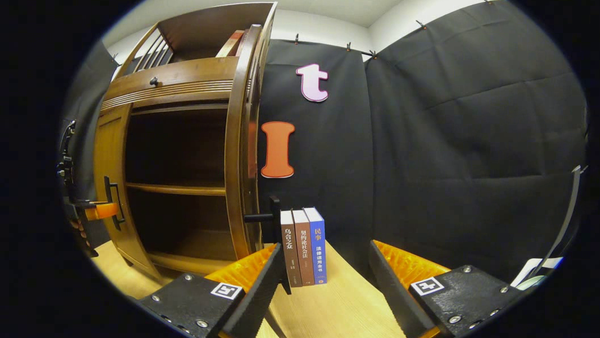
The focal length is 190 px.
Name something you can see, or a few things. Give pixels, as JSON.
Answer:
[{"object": "table", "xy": [335, 314]}]

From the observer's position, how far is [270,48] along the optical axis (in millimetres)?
915

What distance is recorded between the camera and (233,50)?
0.524m

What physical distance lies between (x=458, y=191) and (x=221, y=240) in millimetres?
943

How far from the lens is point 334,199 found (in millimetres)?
985

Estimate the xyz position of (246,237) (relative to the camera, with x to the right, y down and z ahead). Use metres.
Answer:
(-0.042, 0.058, 0.125)

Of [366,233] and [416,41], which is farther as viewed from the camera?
[366,233]

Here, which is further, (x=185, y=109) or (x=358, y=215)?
(x=358, y=215)

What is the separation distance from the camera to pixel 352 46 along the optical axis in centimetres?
100.5

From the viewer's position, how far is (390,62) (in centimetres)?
79.5

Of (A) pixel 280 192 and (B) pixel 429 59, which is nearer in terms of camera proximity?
(B) pixel 429 59

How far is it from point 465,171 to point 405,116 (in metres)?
0.444

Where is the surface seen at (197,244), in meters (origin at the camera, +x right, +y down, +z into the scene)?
(-0.402, 0.332, 0.567)

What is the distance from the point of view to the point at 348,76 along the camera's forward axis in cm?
97.6

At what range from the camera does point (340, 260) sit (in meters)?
0.654

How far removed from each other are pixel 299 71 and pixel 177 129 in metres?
0.754

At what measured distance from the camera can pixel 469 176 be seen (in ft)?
1.433

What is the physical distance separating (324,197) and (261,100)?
27.58 inches
